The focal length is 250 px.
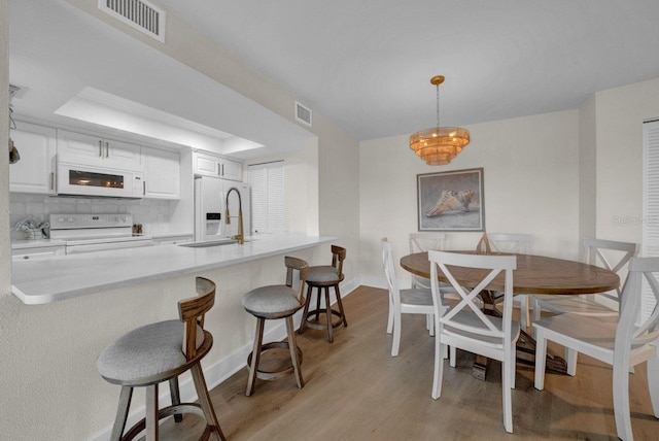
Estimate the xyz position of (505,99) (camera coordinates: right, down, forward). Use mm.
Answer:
(1964, -1353, 2807)

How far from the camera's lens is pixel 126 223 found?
3.51 meters

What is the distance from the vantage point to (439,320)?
1.65 metres

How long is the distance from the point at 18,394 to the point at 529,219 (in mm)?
4571

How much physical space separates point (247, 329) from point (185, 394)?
58 centimetres

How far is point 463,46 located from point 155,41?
212 cm

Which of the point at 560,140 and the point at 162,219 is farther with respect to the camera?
the point at 162,219

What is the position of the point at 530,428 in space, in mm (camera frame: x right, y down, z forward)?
(1137, 1172, 1417)

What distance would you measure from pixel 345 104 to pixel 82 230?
3589 mm

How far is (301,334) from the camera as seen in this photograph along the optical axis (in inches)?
101

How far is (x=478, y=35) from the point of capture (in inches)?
71.0

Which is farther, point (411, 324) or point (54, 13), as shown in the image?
point (411, 324)

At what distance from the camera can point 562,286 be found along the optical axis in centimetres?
145

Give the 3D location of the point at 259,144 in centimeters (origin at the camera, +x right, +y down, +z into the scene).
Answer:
(-101, -110, 365)

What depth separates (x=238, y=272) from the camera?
204cm

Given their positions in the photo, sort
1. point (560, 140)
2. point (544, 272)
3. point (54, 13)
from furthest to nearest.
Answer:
point (560, 140) → point (544, 272) → point (54, 13)

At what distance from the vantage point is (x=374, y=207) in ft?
14.1

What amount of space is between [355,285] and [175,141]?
11.2 ft

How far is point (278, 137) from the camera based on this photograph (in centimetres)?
317

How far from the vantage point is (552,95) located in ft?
8.87

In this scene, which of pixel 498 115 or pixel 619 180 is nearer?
pixel 619 180

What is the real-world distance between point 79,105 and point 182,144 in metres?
1.08

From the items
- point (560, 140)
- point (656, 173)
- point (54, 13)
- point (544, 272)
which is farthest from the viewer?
point (560, 140)
